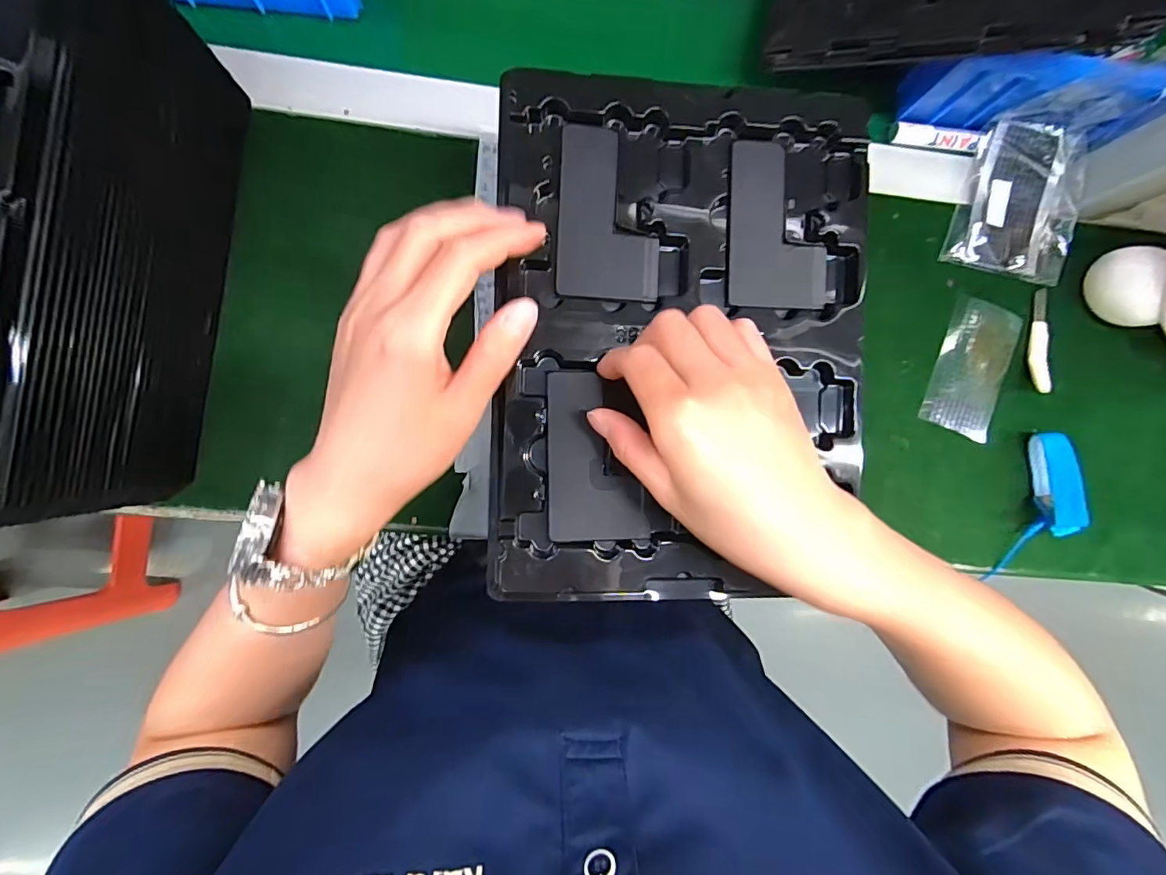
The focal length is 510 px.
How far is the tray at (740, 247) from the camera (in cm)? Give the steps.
Edge pixels: (677, 84), (677, 600)
Physical size ≈ 29.3 cm
Size in pixels = 600 − 84 = 516 px
Depth = focal length × physical size / size in pixels = 510 × 29.3 / 516 = 29.0 cm
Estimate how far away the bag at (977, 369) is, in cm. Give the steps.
Edge pixels: (994, 303), (952, 432)
Physical size ≈ 11.2 cm
Size in pixels = √((994 − 952)² + (432 − 303)²) = 136 px
Depth = focal length × physical size / size in pixels = 510 × 11.2 / 136 = 42.0 cm
